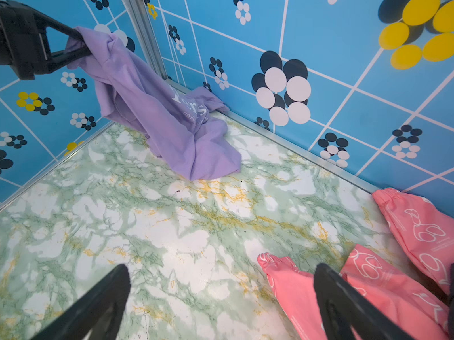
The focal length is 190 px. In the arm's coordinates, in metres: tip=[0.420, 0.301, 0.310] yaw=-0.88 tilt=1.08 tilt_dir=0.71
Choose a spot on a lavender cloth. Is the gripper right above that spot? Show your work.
Lavender cloth: pixel (138, 99)
Spot straight below the gripper: (226, 296)
Offset right in the picture: about -0.141 m
Offset up in the picture: about 0.263 m
Picture right, in the arm's axes = (cos(yaw), sin(yaw)) = (cos(-0.88), sin(-0.88)) = (0.637, -0.771)
Picture up, in the arm's axes = (-sin(yaw), cos(yaw)) = (0.771, 0.637)
Move = offset right * picture right + offset up * picture up = -0.141 * (0.637, -0.771) + 0.263 * (0.771, 0.637) = (0.113, 0.276) m
Target = tip + move = (0.420, 0.301) + (0.113, 0.276) = (0.533, 0.577) m
Distance to move = sqrt(0.113^2 + 0.276^2) = 0.298 m
Lined up (within 0.02 m)? 0.298 >= 0.02, so no
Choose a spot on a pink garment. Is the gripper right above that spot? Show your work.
Pink garment: pixel (437, 242)
Spot straight below the gripper: (226, 296)
Offset right in the picture: about 0.342 m
Offset up in the picture: about 0.061 m
Picture right, in the arm's axes = (cos(yaw), sin(yaw)) = (cos(-0.88), sin(-0.88)) = (0.637, -0.771)
Picture up, in the arm's axes = (-sin(yaw), cos(yaw)) = (0.771, 0.637)
Move = offset right * picture right + offset up * picture up = 0.342 * (0.637, -0.771) + 0.061 * (0.771, 0.637) = (0.265, -0.225) m
Target = tip + move = (0.420, 0.301) + (0.265, -0.225) = (0.685, 0.076) m
Distance to move = sqrt(0.265^2 + (-0.225)^2) = 0.348 m
Lined up (within 0.02 m)? 0.348 >= 0.02, so no
